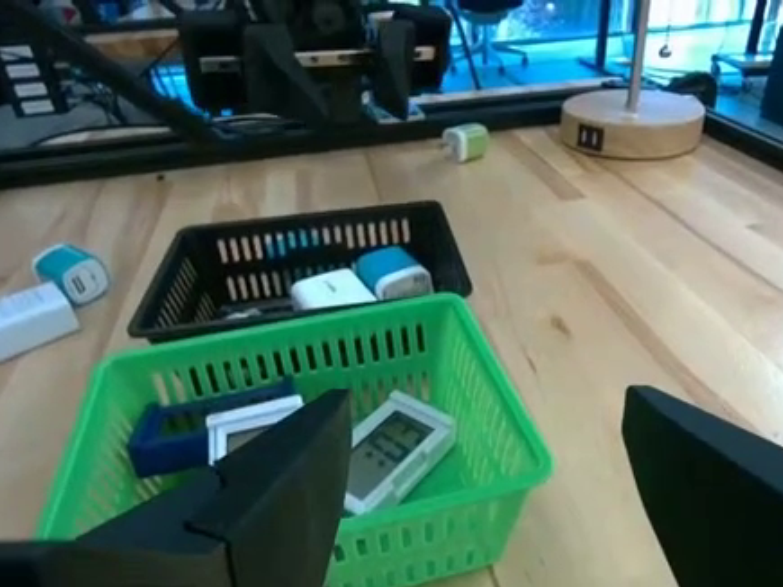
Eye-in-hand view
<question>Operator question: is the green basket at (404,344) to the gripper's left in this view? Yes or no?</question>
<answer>Yes.</answer>
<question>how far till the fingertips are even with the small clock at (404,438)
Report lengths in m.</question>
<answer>0.12</answer>
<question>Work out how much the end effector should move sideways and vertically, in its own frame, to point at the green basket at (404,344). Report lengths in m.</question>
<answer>left 0.03, down 0.05</answer>
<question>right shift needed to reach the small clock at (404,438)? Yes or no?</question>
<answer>No.</answer>
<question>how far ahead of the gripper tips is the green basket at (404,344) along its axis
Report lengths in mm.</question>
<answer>151</answer>
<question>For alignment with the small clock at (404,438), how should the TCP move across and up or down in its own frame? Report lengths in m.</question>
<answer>left 0.03, down 0.08</answer>
